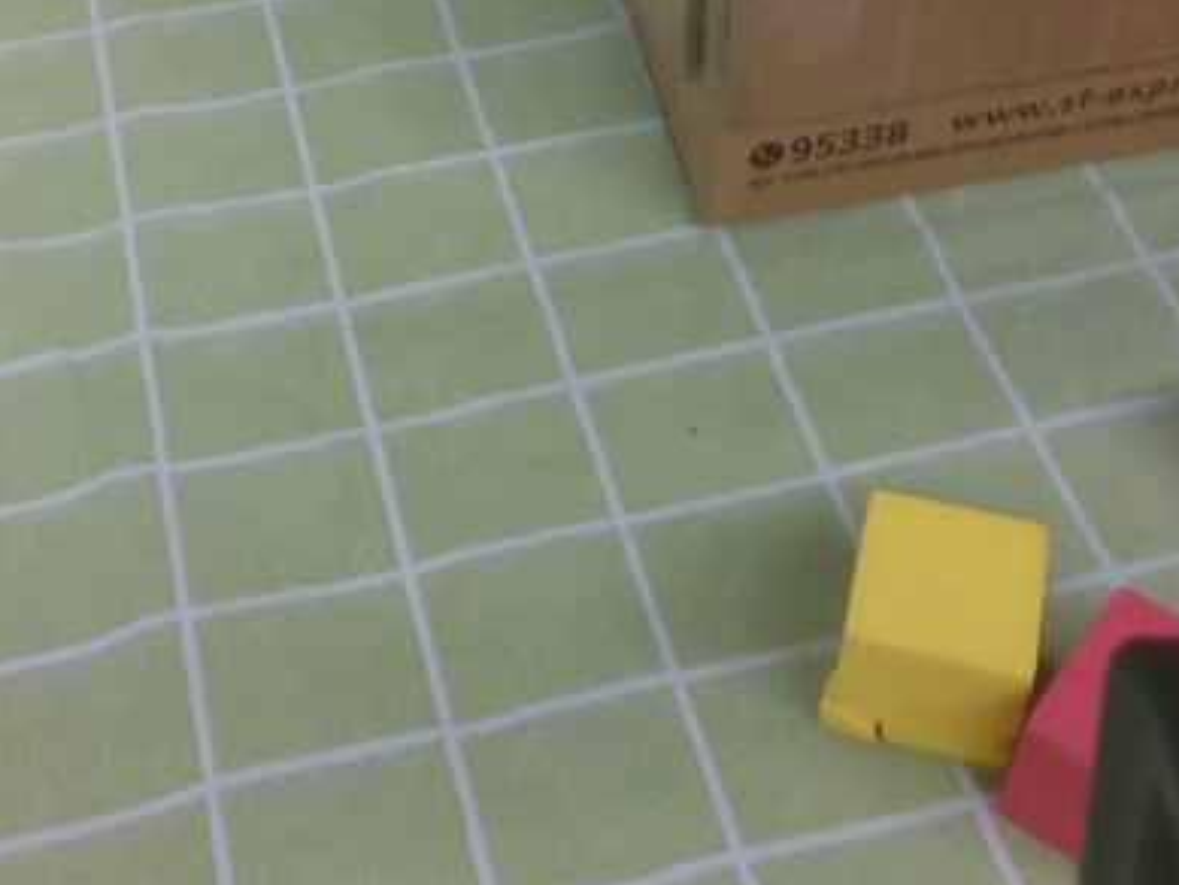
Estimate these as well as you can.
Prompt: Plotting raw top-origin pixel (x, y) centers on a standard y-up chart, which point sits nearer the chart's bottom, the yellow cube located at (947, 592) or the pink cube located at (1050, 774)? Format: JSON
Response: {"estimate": "the yellow cube"}

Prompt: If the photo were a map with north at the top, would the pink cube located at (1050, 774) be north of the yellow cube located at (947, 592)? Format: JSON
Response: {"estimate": "no"}

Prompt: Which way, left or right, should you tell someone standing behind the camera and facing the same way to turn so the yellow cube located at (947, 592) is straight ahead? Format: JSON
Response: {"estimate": "right"}

